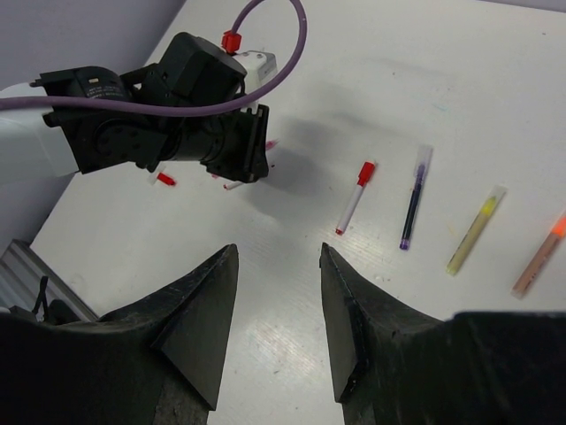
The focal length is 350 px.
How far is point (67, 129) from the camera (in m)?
0.257
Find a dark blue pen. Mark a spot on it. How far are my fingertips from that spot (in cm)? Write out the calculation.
Where the fingertips would meet: pixel (277, 253), depth ~ 14.9 cm
Dark blue pen: pixel (425, 150), depth ~ 45.8 cm
Forward = object depth - fingertip depth = 45.8 - 14.9 = 30.9 cm
Right of the fingertips ~ 18.6 cm
Down from the fingertips ~ -9.7 cm
Straight-line distance = sqrt(forward**2 + right**2 + down**2) = sqrt(30.9**2 + 18.6**2 + (-9.7)**2) = 37.3 cm
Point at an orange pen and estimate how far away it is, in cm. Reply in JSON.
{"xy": [541, 261], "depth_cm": 37.4}
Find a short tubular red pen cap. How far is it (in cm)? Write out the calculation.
Location: (368, 168)
Edge pixels: (360, 185), (371, 162)
Size in the image = sqrt((371 - 360)**2 + (185 - 162)**2) = 25 px
Real size ~ 3.4 cm
Distance from the camera = focal length * real size / size in the image = 350 * 3.4 / 25 = 47.6 cm
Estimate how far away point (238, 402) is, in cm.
45.1
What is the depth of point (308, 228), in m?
0.485
